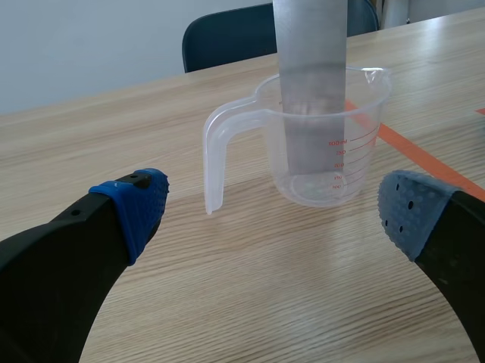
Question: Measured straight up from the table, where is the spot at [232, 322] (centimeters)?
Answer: Its height is 0.0 cm.

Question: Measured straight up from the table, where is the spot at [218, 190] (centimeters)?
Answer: Its height is 1.5 cm.

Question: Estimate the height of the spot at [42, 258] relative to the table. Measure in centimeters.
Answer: It's 12.2 cm up.

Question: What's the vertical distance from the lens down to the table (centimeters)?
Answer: The camera is at 16.8 cm.

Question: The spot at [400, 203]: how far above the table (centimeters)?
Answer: It's 9.7 cm up.

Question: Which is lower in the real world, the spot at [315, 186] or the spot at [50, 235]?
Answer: The spot at [315, 186] is lower.

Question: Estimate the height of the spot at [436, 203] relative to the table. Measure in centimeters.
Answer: Its height is 10.7 cm.

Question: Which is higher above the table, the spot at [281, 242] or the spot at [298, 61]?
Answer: It's the spot at [298, 61].

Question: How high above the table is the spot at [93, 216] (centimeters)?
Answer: Its height is 11.7 cm.

